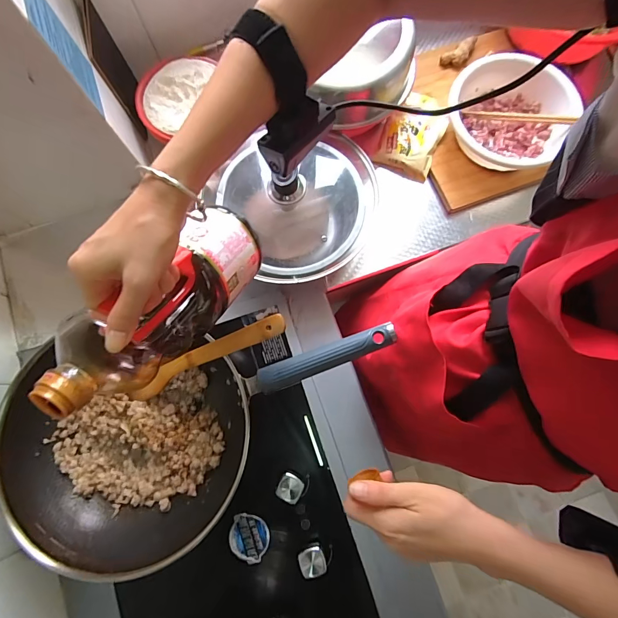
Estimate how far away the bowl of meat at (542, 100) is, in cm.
68.5
